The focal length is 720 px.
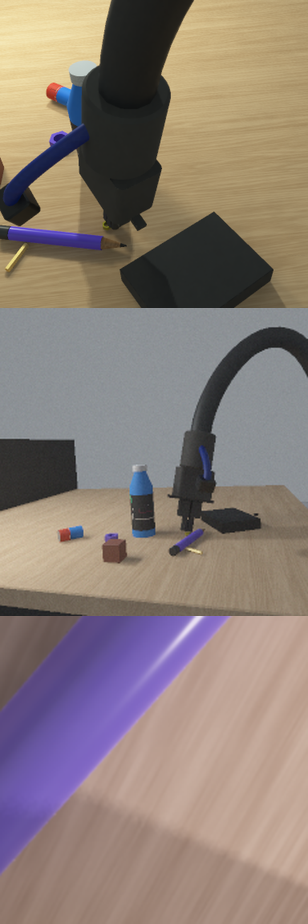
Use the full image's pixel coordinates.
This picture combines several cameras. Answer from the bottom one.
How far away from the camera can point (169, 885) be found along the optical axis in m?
0.126

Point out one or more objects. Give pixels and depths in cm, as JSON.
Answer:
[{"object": "marker", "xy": [67, 720], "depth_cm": 9.3}]

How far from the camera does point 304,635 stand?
0.381 feet

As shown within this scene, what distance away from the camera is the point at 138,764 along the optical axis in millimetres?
116

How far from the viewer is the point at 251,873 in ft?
0.427

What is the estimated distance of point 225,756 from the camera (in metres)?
0.120

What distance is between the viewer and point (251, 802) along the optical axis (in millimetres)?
125
